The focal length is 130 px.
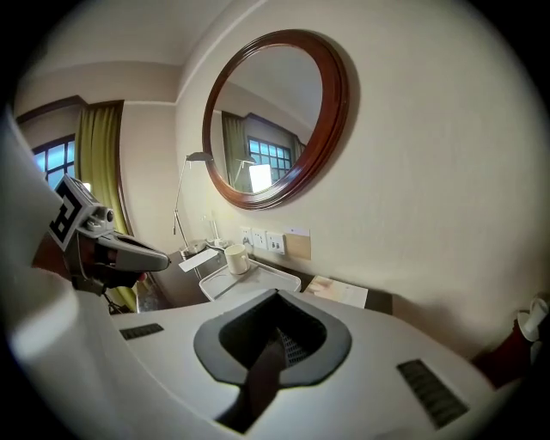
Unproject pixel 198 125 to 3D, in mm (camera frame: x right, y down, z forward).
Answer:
(-557, -684, 706)

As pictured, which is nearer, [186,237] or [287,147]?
[287,147]

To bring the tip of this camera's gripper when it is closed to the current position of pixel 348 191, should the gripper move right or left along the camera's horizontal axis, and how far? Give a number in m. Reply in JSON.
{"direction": "right", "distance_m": 0.198}

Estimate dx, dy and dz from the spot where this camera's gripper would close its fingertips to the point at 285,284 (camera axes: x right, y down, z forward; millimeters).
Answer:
(36, 154, 295)

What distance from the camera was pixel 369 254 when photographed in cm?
31.4

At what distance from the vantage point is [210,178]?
74.5 centimetres

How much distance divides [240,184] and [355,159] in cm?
45.8

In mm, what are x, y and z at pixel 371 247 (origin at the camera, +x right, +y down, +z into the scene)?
(262, 71, 307)

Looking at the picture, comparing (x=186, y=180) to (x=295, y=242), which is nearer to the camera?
(x=295, y=242)

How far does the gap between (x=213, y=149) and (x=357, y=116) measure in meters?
0.705

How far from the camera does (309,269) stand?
458mm

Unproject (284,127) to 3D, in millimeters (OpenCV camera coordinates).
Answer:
(23, -300, 360)

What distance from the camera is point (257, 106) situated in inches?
15.32

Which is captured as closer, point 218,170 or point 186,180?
point 218,170

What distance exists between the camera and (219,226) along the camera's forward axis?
2.691ft

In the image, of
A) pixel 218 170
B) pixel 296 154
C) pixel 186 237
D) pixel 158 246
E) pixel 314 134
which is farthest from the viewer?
pixel 186 237

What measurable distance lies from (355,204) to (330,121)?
22.6 centimetres

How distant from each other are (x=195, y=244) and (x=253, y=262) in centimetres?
49.0

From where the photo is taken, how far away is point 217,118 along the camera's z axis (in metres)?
0.550

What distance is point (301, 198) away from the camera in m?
0.409

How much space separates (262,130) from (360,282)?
61.5cm

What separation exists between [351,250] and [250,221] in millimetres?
435

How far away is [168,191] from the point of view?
107.0 cm

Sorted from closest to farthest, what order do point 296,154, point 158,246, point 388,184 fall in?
1. point 388,184
2. point 296,154
3. point 158,246

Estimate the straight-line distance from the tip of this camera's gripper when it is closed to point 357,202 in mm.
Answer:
314

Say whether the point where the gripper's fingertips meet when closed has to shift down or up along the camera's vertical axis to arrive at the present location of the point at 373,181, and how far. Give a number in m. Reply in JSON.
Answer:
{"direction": "up", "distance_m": 0.151}

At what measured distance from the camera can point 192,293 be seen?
0.392 metres
